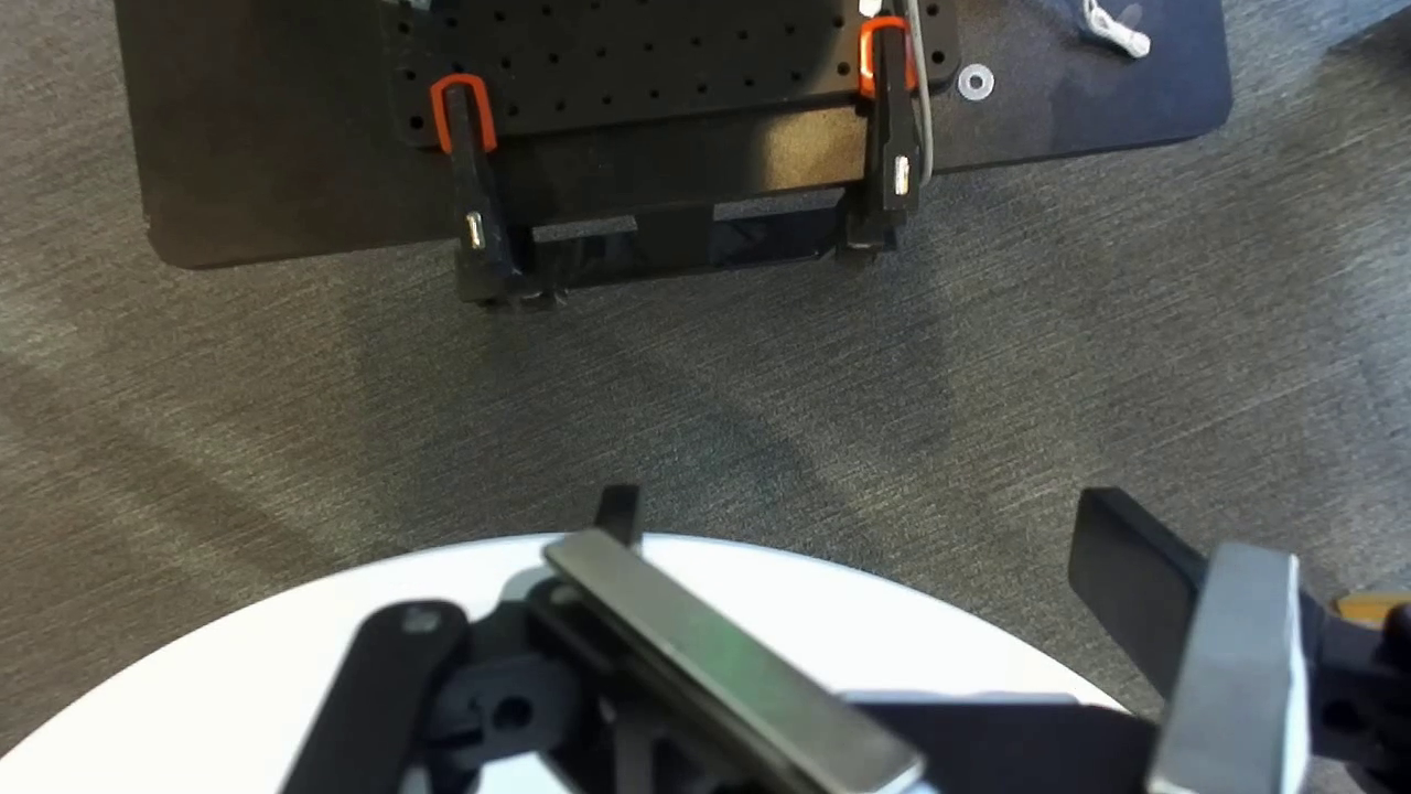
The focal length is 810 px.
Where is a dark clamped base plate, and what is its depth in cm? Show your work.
Position in the image: (585, 62)
Edges: (386, 73), (855, 73)
Size in pixels = 855 − 386 = 469 px
Actual size ≈ 24.5 cm
Depth = focal length × actual size / size in pixels = 810 × 24.5 / 469 = 42.3 cm
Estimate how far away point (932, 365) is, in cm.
104.2
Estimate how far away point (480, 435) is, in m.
1.055
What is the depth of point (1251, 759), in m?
0.074
